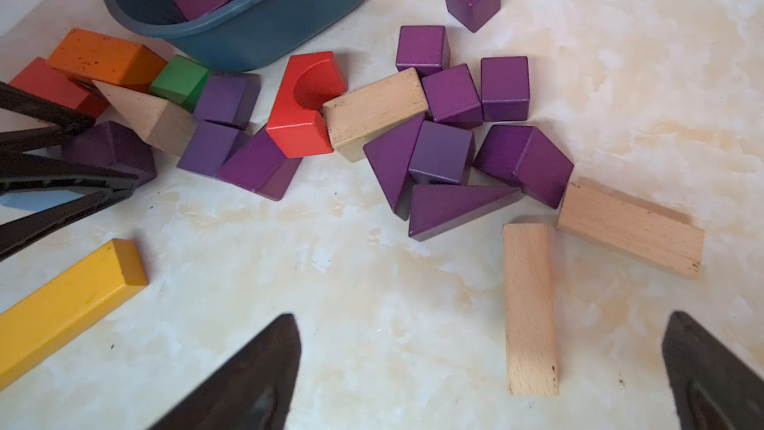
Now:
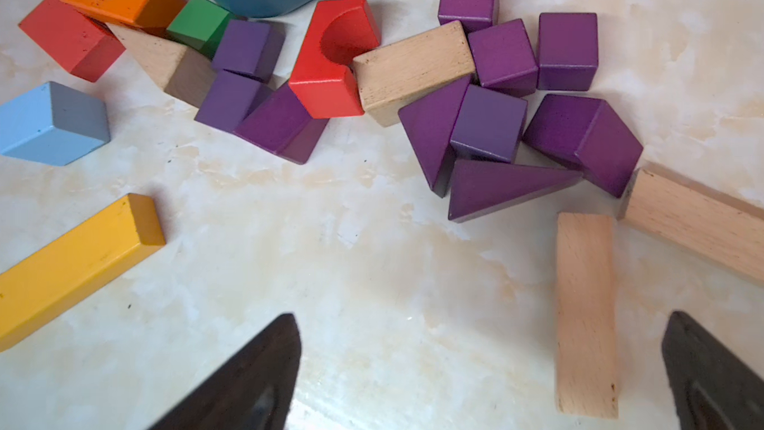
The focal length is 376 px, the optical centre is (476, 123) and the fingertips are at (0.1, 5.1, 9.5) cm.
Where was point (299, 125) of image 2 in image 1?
[275, 165]
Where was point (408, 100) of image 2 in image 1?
[372, 137]
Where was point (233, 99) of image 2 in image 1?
[214, 146]
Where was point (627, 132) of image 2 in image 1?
[559, 152]
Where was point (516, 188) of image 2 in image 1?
[467, 205]
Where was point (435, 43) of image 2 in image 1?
[393, 88]
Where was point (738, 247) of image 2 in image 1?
[649, 241]
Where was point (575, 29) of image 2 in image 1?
[510, 70]
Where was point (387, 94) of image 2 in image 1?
[353, 133]
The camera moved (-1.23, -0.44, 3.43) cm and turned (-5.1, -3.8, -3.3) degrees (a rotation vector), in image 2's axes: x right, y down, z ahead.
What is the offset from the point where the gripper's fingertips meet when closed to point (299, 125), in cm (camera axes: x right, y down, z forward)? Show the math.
Match in image 1: (275, 165)
Lens distortion: small
Corrected for the turn = (275, 165) rotated by (5.1, 3.8, 3.3) degrees = (306, 120)
Disparity in x = 306 − 299 = 7 px, too small to triangulate
Depth by eye ≈ 19.8 cm
Right of the camera = (x − centre x) × depth / focal length = (299 − 476) × 19.8 / 376 = -9.3 cm
Down from the camera = (y − centre y) × depth / focal length = (125 − 123) × 19.8 / 376 = 0.1 cm
From the fingertips = (right, down, depth) − fingertips = (-9.3, 0.1, 19.8) − (0.1, 5.1, 9.5) = (-9.4, -5.0, 10.3) cm
Would closing now pinch that exact spot? no
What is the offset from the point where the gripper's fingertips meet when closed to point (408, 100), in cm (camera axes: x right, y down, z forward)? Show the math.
Match in image 1: (372, 137)
Lens distortion: small
Corrected for the turn = (372, 137) rotated by (5.1, 3.8, 3.3) degrees = (399, 98)
Disparity in x = 399 − 408 = -9 px, too small to triangulate
Depth by eye ≈ 19.1 cm
Right of the camera = (x − centre x) × depth / focal length = (408 − 476) × 19.1 / 376 = -3.5 cm
Down from the camera = (y − centre y) × depth / focal length = (100 − 123) × 19.1 / 376 = -1.2 cm
From the fingertips = (right, down, depth) − fingertips = (-3.5, -1.2, 19.1) − (0.1, 5.1, 9.5) = (-3.6, -6.3, 9.6) cm
Would closing now pinch that exact spot? no
